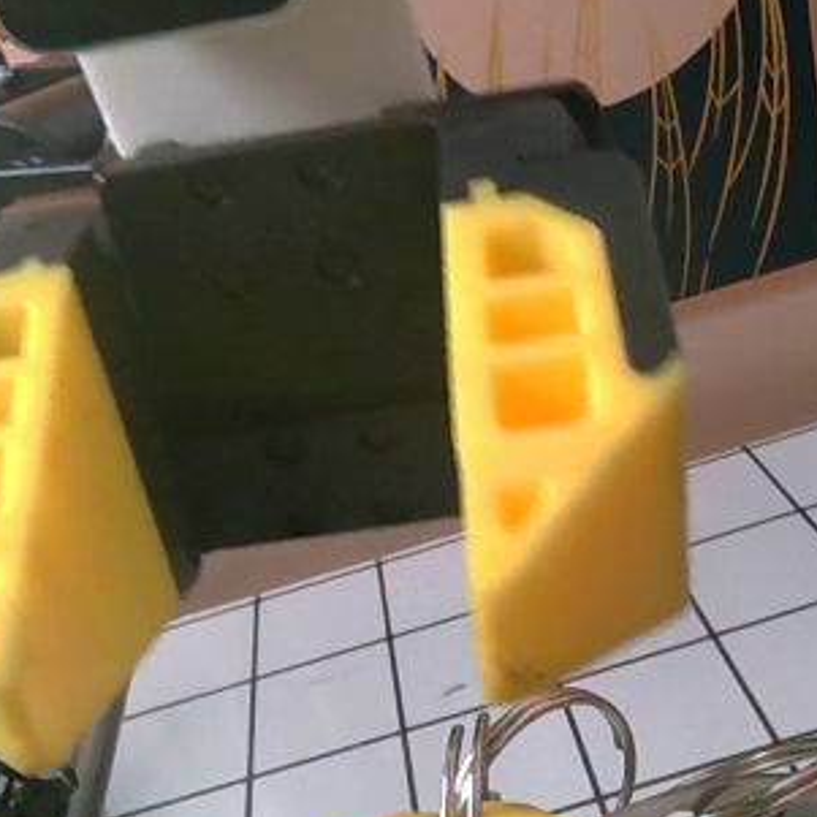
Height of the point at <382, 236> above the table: 393mm
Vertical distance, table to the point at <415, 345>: 374mm
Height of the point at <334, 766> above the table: 0mm
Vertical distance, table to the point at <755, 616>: 0mm
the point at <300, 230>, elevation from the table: 397mm
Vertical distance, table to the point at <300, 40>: 422mm
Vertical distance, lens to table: 435mm
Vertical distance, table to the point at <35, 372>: 399mm
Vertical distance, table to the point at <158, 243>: 401mm
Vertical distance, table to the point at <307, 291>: 388mm
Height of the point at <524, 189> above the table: 399mm
